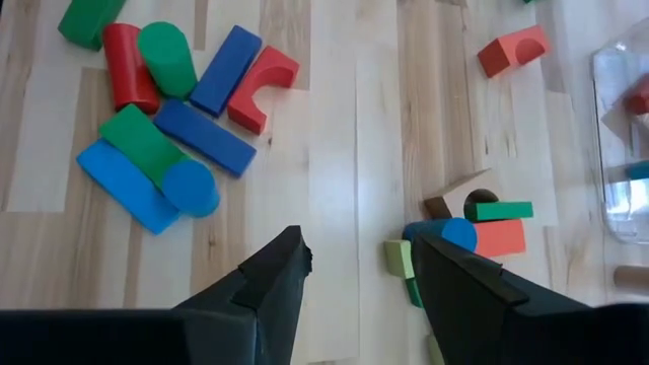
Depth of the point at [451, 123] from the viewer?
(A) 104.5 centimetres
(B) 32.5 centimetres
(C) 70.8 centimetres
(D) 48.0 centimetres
(B)
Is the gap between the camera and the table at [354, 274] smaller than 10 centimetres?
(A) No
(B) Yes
(A)
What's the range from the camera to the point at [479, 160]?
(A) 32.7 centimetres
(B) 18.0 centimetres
(A)
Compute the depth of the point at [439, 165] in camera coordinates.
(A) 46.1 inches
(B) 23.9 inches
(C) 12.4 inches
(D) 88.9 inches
(C)
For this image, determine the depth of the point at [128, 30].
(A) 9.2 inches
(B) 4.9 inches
(A)
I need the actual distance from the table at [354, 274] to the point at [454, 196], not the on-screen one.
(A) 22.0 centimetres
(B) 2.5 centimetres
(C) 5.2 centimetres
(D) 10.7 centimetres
(D)
